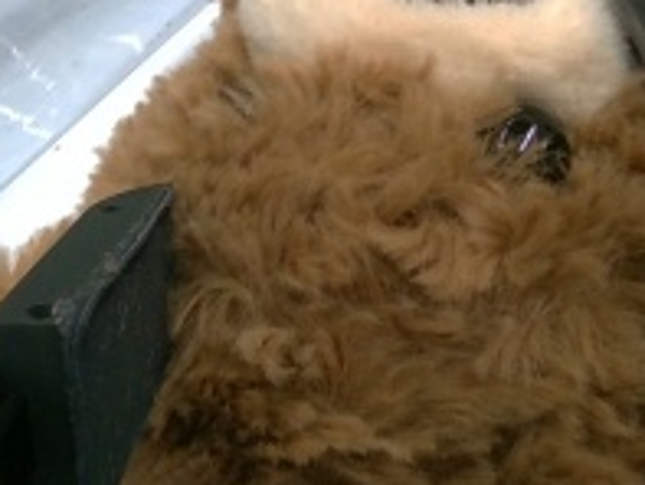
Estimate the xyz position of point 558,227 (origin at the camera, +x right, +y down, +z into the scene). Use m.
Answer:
(0.027, -0.002, 0.080)

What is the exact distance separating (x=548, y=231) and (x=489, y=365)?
1.6 centimetres

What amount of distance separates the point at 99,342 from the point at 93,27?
0.249 metres

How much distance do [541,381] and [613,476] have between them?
0.042 feet

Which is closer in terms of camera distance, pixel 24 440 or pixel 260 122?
pixel 24 440

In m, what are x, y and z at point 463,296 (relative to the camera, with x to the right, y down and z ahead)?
(0.015, 0.006, 0.078)

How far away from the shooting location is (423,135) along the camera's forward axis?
0.082 metres

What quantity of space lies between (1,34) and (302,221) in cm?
26.0

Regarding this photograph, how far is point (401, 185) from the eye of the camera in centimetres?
8.1

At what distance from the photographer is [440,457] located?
0.254ft

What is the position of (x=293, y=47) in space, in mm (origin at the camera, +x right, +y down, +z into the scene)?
(-4, -25, 89)

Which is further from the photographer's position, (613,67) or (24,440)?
(613,67)

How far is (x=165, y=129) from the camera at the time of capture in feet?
0.310

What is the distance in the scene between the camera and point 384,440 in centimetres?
7.6

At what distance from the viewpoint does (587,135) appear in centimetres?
8.5

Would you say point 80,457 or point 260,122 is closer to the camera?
point 80,457

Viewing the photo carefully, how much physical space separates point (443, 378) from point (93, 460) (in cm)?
3.6

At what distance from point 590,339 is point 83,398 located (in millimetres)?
53

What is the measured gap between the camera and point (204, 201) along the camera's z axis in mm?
87

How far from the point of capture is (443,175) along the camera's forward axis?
8.1cm

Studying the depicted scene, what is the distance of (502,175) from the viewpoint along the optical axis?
8.3 centimetres
